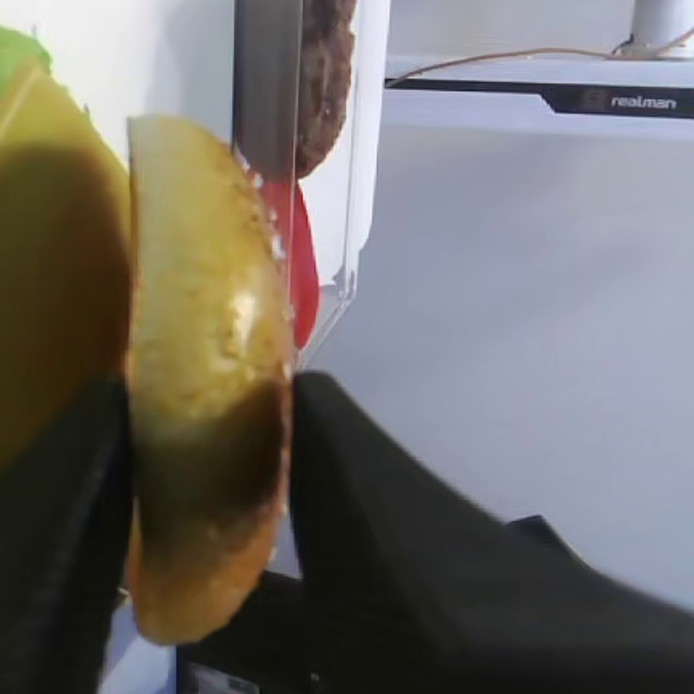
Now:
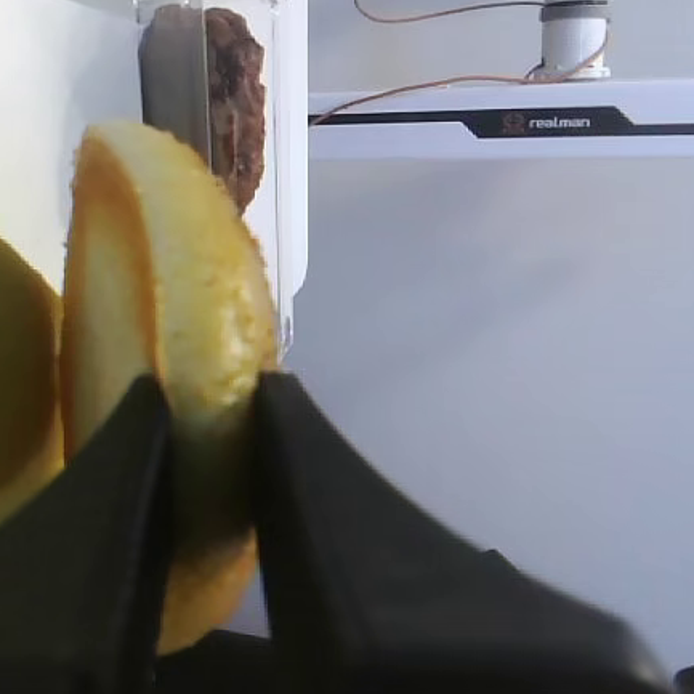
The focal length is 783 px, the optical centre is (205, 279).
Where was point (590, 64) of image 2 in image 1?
[682, 44]
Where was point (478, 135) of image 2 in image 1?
[556, 109]
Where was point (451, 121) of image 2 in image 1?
[529, 93]
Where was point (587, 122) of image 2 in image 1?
[672, 103]
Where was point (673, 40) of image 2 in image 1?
out of view
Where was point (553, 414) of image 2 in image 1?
[605, 402]
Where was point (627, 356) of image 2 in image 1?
[689, 350]
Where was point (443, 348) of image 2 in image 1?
[497, 327]
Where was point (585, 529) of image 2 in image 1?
[626, 520]
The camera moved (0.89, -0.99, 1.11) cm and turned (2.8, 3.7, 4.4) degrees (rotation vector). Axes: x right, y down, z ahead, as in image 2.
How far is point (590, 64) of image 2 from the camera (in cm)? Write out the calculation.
In image 1: (682, 44)
Lens distortion: small
With the camera's turn undone = (682, 44) rotated by (-2.8, -3.7, -4.4) degrees = (592, 60)
Shift in y = 60 - 64 = -4 px, too small to triangulate
Depth ≈ 109.6 cm
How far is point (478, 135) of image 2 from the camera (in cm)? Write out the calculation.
In image 1: (556, 109)
Lens distortion: small
With the camera's turn undone = (556, 109) rotated by (-2.8, -3.7, -4.4) degrees = (482, 129)
Shift in y = 129 - 135 = -6 px, too small to triangulate
Depth ≈ 113.1 cm
